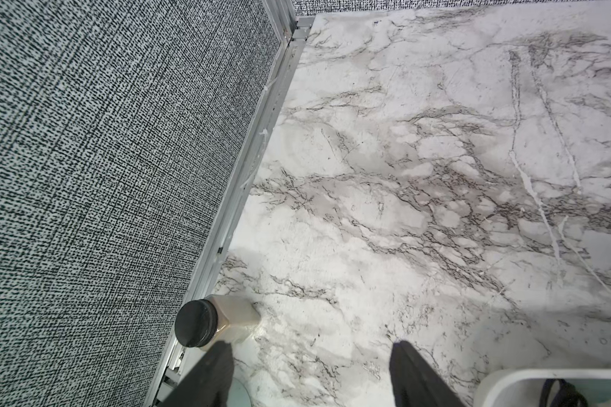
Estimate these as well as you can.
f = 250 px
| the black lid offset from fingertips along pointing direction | 11 cm. |
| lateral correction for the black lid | Left: 11 cm. |
